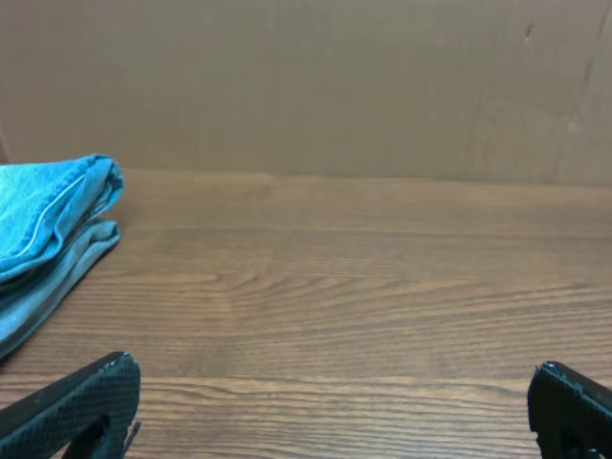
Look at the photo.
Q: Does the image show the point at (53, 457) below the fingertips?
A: yes
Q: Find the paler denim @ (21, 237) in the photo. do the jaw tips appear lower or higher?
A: lower
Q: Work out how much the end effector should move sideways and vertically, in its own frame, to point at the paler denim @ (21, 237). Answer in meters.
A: left: 0.242 meters, down: 0.070 meters
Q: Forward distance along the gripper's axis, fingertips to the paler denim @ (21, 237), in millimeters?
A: 207 millimeters
